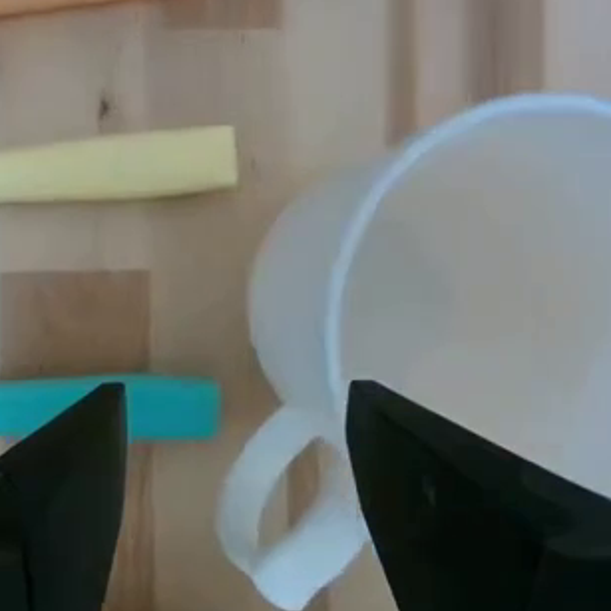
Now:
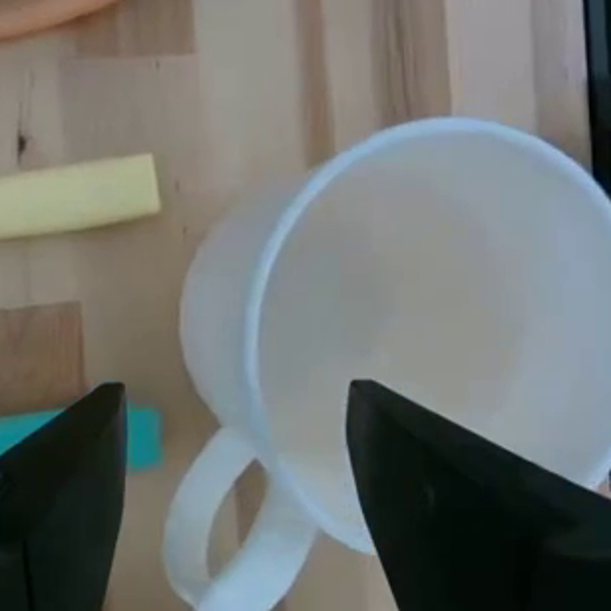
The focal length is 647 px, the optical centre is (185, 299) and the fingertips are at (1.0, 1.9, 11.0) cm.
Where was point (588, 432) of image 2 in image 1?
out of view
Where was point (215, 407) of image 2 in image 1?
[278, 384]
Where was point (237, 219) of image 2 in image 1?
[314, 198]
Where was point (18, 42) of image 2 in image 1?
[109, 8]
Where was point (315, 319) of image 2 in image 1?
[387, 305]
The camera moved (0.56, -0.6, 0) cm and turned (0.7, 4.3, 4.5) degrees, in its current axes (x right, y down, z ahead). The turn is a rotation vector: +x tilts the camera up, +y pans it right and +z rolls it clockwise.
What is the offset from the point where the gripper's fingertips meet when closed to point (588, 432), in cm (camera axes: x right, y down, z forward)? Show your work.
Same point in image 1: out of view, so can't triangulate
Estimated depth: about 13.1 cm
Right of the camera = (x - centre x) * depth / focal length = (588 - 185) * 13.1 / 647 = 8.2 cm
Down from the camera = (y - centre y) * depth / focal length = (432 - 299) * 13.1 / 647 = 2.7 cm
From the fingertips = (right, down, depth) - fingertips = (8.2, 2.7, 13.1) - (1.0, 1.9, 11.0) = (7.2, 0.8, 2.1) cm
Between the fingers? no
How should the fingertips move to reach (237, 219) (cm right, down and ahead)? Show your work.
Same point in image 1: (314, 198)
Lens distortion: small
Without the rotation = (314, 198) rotated by (-0.7, -4.3, -4.5) degrees = (256, 199)
Shift in y = 199 - 219 = -20 px
Pixels from centre = 199 - 299 = -100 px
Depth = (focal length * move down - pixels from centre * move ahead) / shift = (647 * (-0.6) - (-100) * 0) / (-20) = (-388.2 - 0) / (-20) = -388.2 / (-20) = 19.4 cm
Right of the camera = (x - centre x) * depth / focal length = (237 - 185) * 19.4 / 647 = 1.6 cm
Down from the camera = (y - centre y) * depth / focal length = (219 - 299) * 19.4 / 647 = -2.4 cm
From the fingertips = (right, down, depth) - fingertips = (1.6, -2.4, 19.4) - (1.0, 1.9, 11.0) = (0.6, -4.3, 8.4) cm
Between the fingers? no
